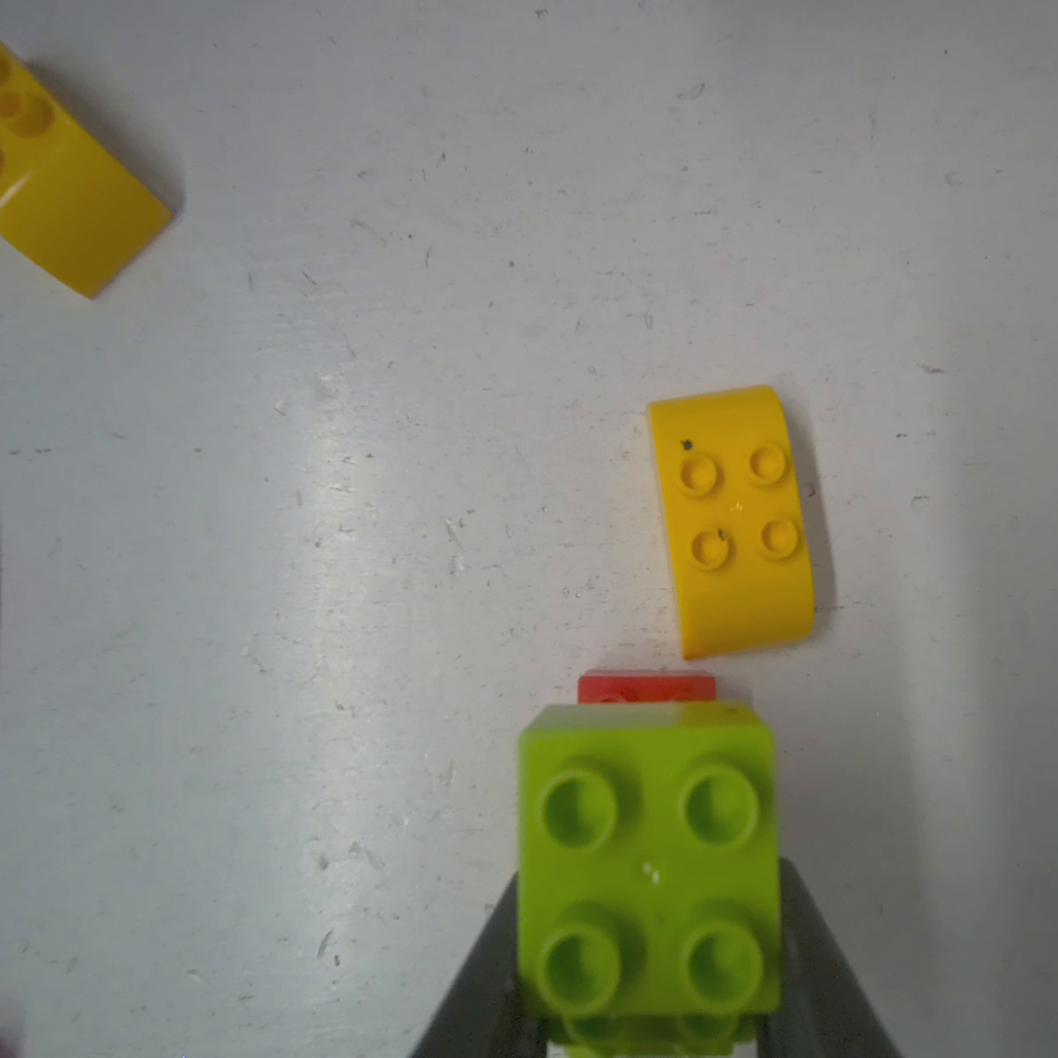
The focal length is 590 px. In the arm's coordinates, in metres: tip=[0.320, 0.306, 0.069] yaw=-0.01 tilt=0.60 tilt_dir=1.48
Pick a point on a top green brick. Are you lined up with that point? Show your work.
Top green brick: pixel (645, 805)
Where the gripper would land, going straight down: (630, 888)
Gap right in the image ≈ -0.001 m
Gap up in the image ≈ 0.018 m
Image right, in the arm's axes = (cos(yaw), sin(yaw)) = (cos(-0.01), sin(-0.01)) = (1.000, -0.010)
Image up, in the arm's axes = (-sin(yaw), cos(yaw)) = (0.010, 1.000)
Move = gap right · image right + gap up · image up = -0.001 · (1.000, -0.010) + 0.018 · (0.010, 1.000) = (-0.001, 0.018) m
Target = tip + move = (0.320, 0.306) + (-0.001, 0.018) = (0.319, 0.324) m
Distance to move = √((-0.001)² + 0.018²) = 0.018 m
Lined up (within 0.02 m)? 0.018 < 0.02, so yes
